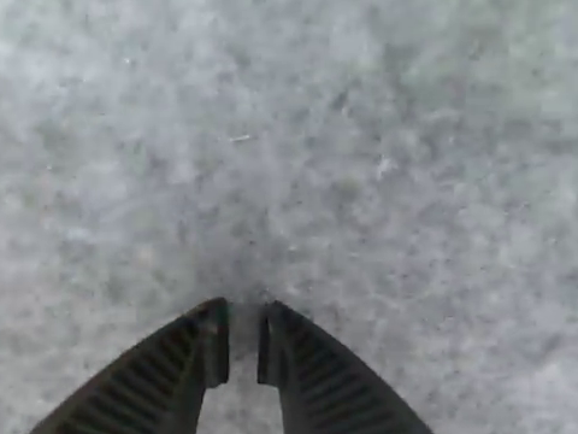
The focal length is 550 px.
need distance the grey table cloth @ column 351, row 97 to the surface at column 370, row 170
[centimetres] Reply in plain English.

About 1.6 centimetres apart.

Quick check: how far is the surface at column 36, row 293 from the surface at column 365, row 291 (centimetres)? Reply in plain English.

Just about 7.4 centimetres.

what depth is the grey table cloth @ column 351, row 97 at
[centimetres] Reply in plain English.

It's 11.4 centimetres away.

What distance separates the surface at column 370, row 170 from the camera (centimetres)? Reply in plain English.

Roughly 11.9 centimetres.

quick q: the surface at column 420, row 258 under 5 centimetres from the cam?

Nope

